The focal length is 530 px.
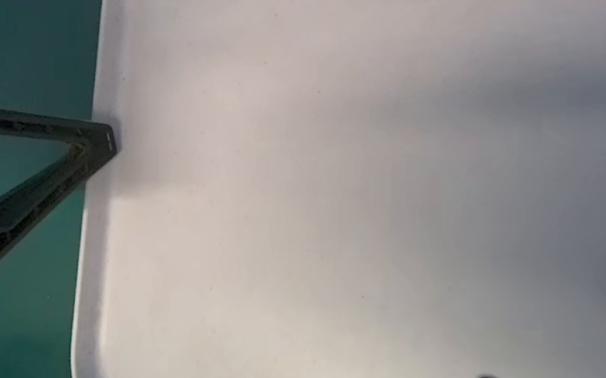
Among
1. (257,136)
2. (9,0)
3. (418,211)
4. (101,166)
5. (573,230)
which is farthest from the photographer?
(9,0)

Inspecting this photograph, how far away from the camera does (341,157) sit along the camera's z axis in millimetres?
181

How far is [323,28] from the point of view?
0.185 metres

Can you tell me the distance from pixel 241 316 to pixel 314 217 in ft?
0.160

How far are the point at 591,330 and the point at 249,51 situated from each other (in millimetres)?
135

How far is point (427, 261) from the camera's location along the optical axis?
0.545 ft

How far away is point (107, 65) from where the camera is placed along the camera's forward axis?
251 millimetres

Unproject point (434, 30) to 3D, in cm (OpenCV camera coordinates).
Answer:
(3.9, -4.6, 16.3)

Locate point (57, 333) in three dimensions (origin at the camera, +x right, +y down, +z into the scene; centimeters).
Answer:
(-13.5, 7.3, 28.1)

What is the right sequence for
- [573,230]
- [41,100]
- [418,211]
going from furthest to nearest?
1. [41,100]
2. [418,211]
3. [573,230]

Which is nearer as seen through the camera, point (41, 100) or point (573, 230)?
point (573, 230)

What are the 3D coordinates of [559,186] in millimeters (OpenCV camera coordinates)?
(64, -2, 147)

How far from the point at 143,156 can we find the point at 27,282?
0.418 ft

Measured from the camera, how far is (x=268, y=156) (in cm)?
19.8

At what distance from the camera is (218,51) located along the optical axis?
8.37 inches

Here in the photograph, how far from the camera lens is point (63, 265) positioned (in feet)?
0.914

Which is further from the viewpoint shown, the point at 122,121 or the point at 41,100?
the point at 41,100

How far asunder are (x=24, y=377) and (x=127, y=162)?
148 mm

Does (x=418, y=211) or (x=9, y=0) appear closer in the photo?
(x=418, y=211)

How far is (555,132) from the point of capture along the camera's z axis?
147 millimetres

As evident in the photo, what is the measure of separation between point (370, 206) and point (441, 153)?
0.090ft

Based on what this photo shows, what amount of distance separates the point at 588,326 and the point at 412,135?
0.062 metres

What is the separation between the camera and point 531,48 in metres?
0.149
